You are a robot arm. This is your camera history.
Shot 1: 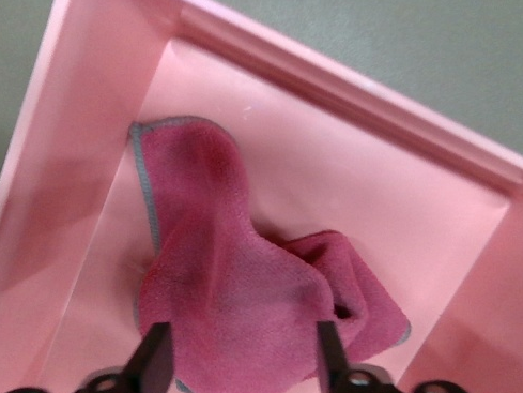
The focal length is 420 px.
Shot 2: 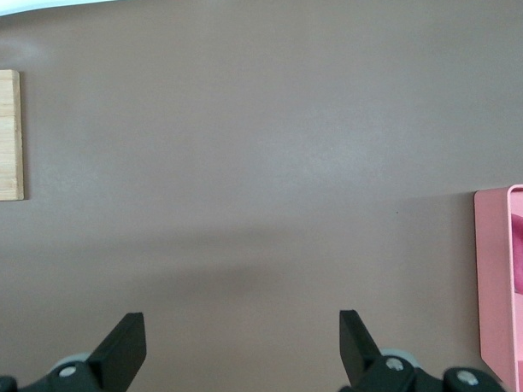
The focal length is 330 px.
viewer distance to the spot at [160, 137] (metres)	0.601
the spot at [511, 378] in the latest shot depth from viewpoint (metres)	0.483
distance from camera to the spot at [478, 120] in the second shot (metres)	0.562
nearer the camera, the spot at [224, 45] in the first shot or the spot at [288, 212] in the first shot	spot at [224, 45] in the first shot
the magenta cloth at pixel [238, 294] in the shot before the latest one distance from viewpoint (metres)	0.214
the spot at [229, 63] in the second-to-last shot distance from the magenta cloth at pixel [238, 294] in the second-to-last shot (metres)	0.123
